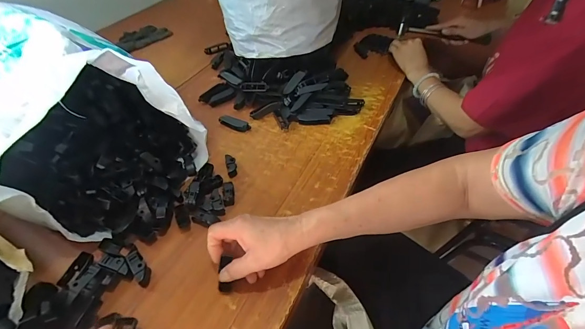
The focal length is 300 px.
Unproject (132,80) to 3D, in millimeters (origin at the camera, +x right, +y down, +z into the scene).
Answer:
(-242, -127, 458)

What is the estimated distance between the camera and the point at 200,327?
0.38 m

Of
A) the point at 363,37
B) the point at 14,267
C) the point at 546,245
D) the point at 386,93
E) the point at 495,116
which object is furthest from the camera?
the point at 363,37

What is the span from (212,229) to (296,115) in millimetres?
323

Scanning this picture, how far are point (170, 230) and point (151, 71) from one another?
246 millimetres

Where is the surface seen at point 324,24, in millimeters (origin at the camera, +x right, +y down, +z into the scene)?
(71, -307, 668)

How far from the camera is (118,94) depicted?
563 mm

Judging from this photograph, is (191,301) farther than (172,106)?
No

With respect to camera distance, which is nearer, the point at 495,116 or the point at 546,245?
the point at 546,245

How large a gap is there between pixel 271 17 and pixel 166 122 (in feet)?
0.96

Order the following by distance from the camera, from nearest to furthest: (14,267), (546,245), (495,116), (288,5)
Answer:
(546,245), (14,267), (495,116), (288,5)

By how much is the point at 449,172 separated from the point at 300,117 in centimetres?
32.9

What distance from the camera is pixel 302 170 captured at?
21.67 inches

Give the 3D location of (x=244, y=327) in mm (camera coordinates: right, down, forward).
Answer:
(-59, 202, 375)

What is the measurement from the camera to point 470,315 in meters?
0.28

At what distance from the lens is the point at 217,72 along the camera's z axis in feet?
2.61

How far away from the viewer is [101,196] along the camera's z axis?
46.1cm

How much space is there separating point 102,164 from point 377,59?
2.247 ft

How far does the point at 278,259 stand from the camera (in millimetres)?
368

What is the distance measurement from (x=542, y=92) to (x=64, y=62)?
0.68 meters

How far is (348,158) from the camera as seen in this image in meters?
0.56

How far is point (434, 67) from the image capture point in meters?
0.92

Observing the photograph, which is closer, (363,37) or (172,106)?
(172,106)
